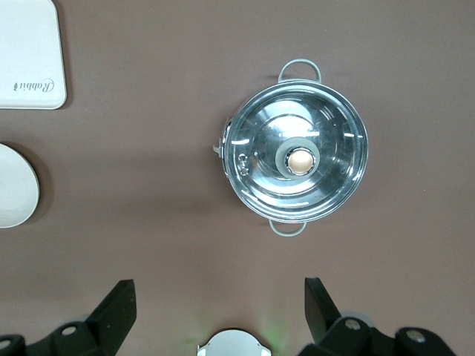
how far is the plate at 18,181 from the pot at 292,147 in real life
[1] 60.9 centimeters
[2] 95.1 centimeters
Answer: 1
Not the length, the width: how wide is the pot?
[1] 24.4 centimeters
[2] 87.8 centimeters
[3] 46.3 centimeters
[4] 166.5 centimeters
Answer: 1
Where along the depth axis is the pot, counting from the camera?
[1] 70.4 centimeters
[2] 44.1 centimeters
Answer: 2
